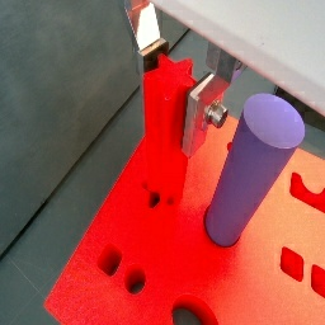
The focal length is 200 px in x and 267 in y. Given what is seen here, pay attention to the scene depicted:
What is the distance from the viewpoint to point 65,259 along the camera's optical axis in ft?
0.72

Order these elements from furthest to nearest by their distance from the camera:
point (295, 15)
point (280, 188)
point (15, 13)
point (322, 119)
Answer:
1. point (322, 119)
2. point (15, 13)
3. point (280, 188)
4. point (295, 15)

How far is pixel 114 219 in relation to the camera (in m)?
0.19

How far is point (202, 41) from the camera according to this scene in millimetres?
437

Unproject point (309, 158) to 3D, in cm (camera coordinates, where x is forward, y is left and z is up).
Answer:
(22.6, -17.3, 0.5)

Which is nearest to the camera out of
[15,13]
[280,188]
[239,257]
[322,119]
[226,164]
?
[226,164]

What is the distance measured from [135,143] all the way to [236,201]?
18.9cm

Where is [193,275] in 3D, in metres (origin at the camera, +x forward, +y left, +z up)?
(0.166, -0.029, -0.071)

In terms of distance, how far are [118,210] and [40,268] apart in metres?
0.11

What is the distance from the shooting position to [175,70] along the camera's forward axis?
0.406 feet

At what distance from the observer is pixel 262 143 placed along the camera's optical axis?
0.10m

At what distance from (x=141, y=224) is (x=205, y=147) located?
105mm

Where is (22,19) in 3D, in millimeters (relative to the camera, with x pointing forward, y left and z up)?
(239, 166, 131)

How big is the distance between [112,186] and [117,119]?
94 mm

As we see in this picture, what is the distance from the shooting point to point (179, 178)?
171mm

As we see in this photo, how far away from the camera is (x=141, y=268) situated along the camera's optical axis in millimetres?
169

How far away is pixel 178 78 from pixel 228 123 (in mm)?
151

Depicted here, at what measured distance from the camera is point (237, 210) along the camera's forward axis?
0.14m

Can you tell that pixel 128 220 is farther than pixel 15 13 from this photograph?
No

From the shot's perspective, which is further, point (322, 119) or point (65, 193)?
point (322, 119)

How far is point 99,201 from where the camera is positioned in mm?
253

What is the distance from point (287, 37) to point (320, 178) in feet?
0.68

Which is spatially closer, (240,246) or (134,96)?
(240,246)
